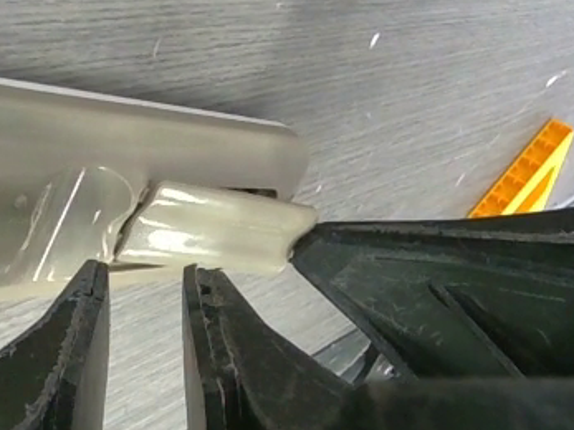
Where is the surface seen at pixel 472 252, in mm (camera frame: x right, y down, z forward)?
(44, 9, 185)

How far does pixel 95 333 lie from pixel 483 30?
259 mm

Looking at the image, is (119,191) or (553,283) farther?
(553,283)

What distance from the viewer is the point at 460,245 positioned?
187 mm

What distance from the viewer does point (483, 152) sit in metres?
0.422

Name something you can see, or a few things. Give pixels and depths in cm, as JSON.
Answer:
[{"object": "lifted cover", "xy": [212, 227], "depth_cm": 17.4}]

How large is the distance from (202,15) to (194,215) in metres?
0.049

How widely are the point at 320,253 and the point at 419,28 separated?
0.373ft

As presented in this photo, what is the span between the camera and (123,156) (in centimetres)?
14.8

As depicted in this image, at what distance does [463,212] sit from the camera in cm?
46.9

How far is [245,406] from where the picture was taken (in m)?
0.075

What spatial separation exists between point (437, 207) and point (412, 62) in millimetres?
152

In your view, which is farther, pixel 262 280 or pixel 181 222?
pixel 262 280

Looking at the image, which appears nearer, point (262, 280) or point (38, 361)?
point (38, 361)

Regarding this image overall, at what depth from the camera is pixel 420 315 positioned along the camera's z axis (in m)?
0.196

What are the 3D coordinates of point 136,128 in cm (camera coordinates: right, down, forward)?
(-3.2, -1.9, 14.9)

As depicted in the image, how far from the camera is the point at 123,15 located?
5.98 inches

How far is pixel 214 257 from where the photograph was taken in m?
0.180
